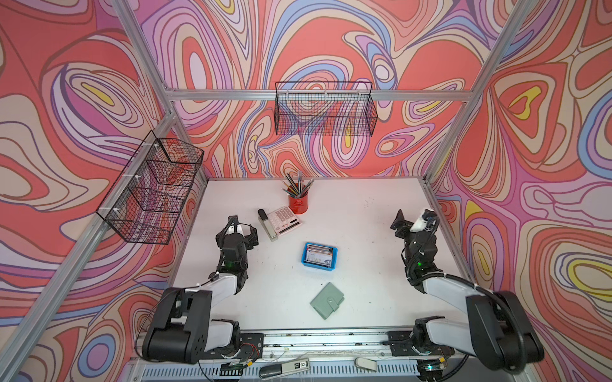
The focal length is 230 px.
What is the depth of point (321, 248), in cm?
93.5
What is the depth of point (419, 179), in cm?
127.5
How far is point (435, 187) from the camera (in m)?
1.23
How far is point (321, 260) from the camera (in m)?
0.91
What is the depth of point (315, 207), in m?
1.12
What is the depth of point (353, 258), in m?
0.94
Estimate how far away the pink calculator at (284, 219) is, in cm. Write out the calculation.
Physical size ≈ 12.3 cm
Endpoints: (271, 225), (296, 213)
Size in pixels = √((296 - 271)² + (225 - 213)²) = 28 px
Depth = focal length · physical size / size in pixels = 230 · 12.3 / 28 = 101.0 cm
